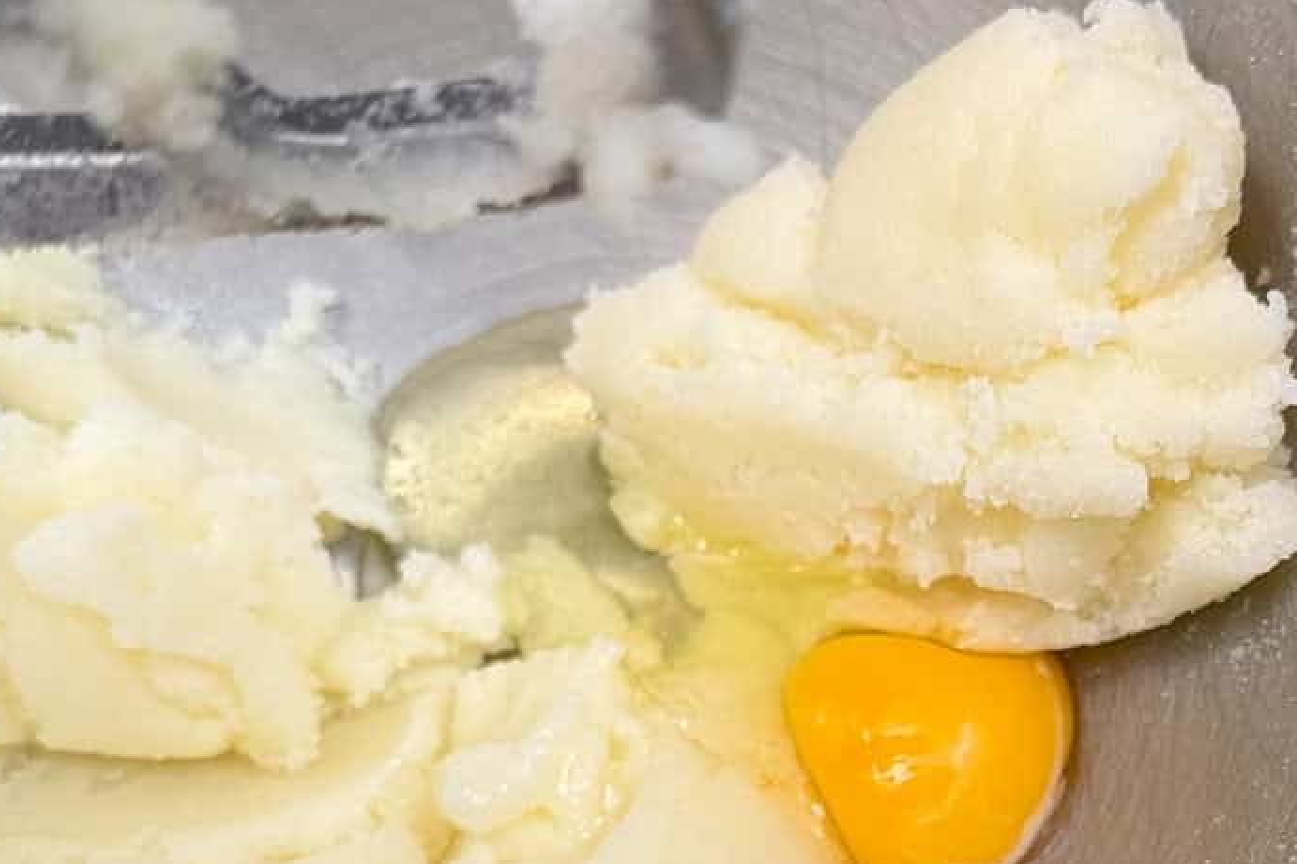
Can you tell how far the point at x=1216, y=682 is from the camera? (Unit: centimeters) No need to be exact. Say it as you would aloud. Thirty-five centimetres
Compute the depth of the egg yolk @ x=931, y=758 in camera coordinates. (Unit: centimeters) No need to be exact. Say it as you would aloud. Thirty-six centimetres
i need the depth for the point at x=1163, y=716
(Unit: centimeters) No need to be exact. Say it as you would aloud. Thirty-six centimetres
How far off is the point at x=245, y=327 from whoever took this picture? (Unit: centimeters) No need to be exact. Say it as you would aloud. Forty-one centimetres
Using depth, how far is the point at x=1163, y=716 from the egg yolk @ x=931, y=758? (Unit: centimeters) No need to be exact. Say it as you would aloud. Three centimetres
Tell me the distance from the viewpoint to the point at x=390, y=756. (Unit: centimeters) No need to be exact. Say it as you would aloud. Thirty-seven centimetres
